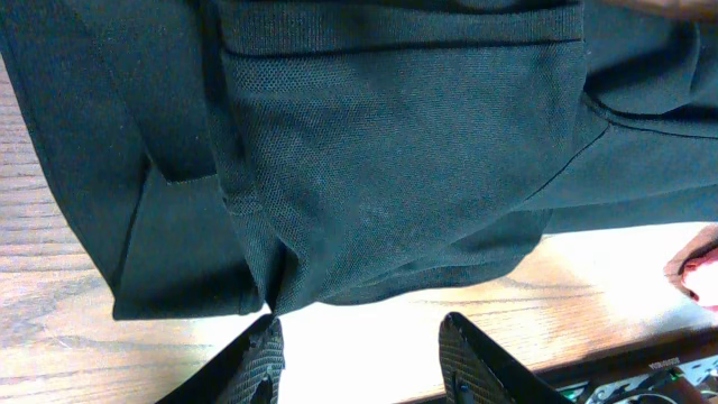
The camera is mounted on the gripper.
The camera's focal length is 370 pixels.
Input: The spot at pixel 390,305 — depth in inches?
Output: 10.3 inches
Input: In terms of distance from the camera, does the spot at pixel 232,122 exceed the spot at pixel 119,245? Reply YES or NO.
Output: NO
Input: Please report how much more distance separates the camera from the spot at pixel 671,295 than from the spot at pixel 453,275. [inches]
Output: 4.9 inches
Input: From the camera, how far is the spot at pixel 408,272 in inches?
Output: 9.0 inches
